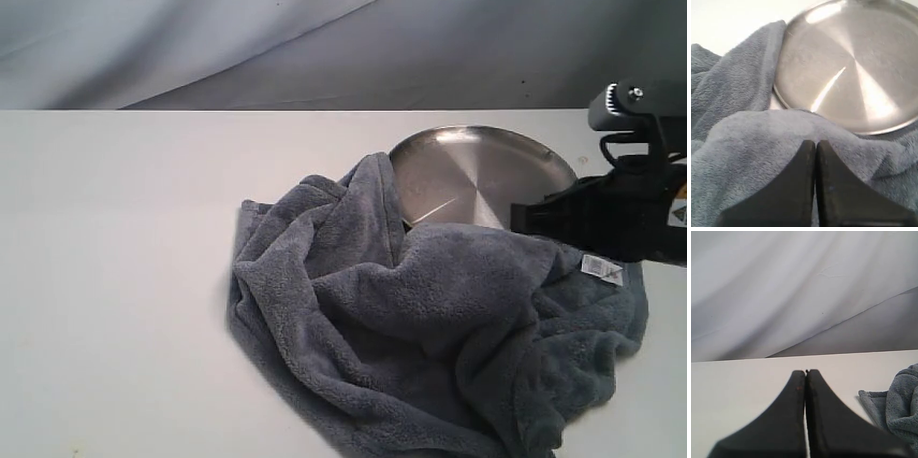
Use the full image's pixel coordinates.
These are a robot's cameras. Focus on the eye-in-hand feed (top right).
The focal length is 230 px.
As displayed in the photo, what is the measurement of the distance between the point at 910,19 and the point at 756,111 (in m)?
0.285

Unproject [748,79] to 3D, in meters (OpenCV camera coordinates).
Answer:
(-0.081, -0.049, 0.341)

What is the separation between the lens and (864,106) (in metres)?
0.314

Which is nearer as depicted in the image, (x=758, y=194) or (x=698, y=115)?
(x=758, y=194)

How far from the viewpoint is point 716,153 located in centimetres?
20.3

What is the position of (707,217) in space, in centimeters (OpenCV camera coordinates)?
(-7.8, 8.4, 19.5)

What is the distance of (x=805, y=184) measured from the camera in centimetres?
7.5

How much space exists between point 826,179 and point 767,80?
27.7 centimetres

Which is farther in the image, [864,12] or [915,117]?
[864,12]

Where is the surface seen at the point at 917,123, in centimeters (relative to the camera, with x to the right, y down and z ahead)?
(13.6, 1.3, 27.8)

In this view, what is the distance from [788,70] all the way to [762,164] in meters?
0.194

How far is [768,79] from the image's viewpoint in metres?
0.339

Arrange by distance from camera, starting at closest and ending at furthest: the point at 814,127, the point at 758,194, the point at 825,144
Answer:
the point at 758,194 < the point at 825,144 < the point at 814,127

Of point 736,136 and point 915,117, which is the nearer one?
point 736,136

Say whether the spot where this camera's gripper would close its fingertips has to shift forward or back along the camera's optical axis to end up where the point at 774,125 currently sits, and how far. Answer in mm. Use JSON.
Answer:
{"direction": "forward", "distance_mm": 103}

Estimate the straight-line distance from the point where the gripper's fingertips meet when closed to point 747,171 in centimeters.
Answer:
10.1

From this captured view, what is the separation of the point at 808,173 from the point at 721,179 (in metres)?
0.139

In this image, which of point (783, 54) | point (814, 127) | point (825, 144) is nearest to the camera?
point (825, 144)

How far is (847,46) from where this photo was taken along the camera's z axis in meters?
0.372

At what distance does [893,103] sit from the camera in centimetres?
30.9

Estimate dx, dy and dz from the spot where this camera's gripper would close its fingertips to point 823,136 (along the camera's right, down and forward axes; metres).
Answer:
(0.012, -0.008, 0.098)

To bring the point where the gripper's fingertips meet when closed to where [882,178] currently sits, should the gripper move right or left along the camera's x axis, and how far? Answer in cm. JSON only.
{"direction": "right", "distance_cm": 7.8}

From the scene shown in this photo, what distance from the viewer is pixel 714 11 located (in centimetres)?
48.4

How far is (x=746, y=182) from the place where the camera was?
0.202m

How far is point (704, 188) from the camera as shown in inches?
7.76

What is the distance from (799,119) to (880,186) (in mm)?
113

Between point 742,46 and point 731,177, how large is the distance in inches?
8.31
